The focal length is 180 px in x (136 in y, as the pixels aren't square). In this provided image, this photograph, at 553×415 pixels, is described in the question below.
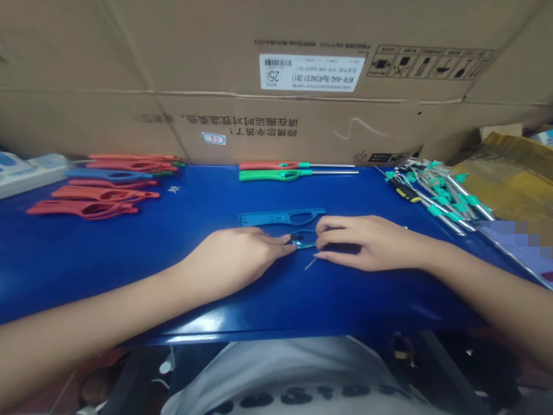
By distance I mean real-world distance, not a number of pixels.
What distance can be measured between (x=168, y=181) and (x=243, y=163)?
0.158m

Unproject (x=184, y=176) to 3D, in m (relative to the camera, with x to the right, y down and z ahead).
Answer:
(-0.196, -0.088, 0.401)

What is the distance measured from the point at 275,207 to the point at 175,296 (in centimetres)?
21.4

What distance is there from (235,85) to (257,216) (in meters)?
0.268

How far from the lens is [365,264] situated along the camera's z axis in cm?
21.7

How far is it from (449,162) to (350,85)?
38.4 cm

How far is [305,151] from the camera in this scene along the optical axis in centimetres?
39.8

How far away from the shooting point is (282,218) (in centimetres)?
31.5

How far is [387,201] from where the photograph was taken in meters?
0.353

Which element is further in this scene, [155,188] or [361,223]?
[155,188]

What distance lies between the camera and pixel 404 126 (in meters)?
0.345

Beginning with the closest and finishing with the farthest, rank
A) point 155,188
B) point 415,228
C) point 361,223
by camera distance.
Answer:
1. point 361,223
2. point 415,228
3. point 155,188

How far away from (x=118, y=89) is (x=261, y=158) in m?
0.263

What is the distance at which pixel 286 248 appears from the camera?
23.8 centimetres

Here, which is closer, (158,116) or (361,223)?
(361,223)

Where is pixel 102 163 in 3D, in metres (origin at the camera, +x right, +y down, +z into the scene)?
(-0.331, -0.111, 0.367)

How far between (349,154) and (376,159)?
7.4 cm

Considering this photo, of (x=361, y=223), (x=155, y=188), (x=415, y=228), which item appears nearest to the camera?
(x=361, y=223)

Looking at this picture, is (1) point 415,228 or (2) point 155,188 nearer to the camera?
(1) point 415,228

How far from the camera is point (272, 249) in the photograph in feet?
0.635

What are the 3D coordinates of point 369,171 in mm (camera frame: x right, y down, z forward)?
(217, -111, 422)

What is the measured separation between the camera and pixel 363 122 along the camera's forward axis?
33.5 centimetres

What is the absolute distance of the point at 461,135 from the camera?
1.234 feet
